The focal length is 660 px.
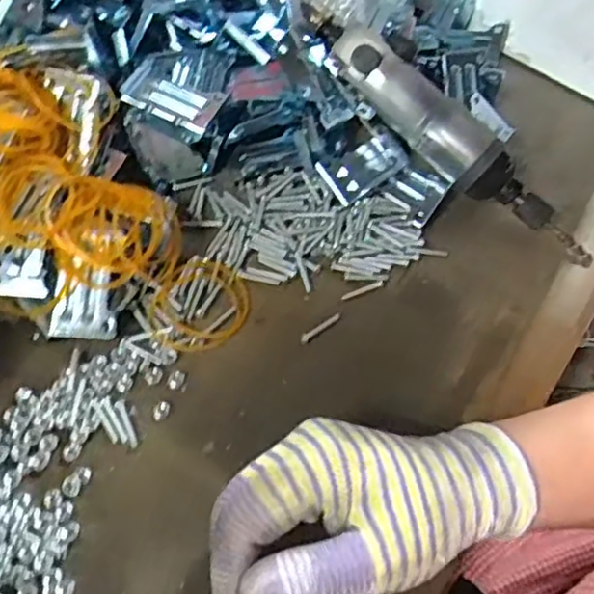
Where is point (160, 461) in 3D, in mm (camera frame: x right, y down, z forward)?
(-72, 87, 359)

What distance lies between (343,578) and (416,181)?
272 millimetres

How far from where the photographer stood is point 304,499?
0.268 meters

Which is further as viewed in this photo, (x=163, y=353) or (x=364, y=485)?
(x=163, y=353)

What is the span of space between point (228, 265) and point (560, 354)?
21.1 centimetres

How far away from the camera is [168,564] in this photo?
33.1cm

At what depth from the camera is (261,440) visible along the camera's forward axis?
0.366m

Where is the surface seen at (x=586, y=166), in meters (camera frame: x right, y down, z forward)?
(0.211, -0.095, 0.470)

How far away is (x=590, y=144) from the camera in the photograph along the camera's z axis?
0.482m

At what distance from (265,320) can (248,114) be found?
13.9 centimetres

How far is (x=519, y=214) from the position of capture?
0.429 m

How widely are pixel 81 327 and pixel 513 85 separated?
14.46 inches

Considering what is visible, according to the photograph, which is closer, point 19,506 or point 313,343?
point 19,506

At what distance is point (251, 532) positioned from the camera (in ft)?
0.875

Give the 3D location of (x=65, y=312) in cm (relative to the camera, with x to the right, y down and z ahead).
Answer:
(-13.1, 0.9, 38.0)

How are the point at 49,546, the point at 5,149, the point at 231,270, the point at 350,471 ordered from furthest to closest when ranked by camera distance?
1. the point at 231,270
2. the point at 5,149
3. the point at 49,546
4. the point at 350,471

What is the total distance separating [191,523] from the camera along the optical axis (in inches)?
13.43

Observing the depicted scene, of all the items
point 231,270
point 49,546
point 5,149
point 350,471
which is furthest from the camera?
point 231,270

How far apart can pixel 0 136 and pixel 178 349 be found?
6.01 inches

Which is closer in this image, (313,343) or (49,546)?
(49,546)

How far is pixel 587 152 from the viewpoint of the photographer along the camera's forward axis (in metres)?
0.477

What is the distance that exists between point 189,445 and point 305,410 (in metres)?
0.066

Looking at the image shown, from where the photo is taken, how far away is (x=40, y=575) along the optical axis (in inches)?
12.93
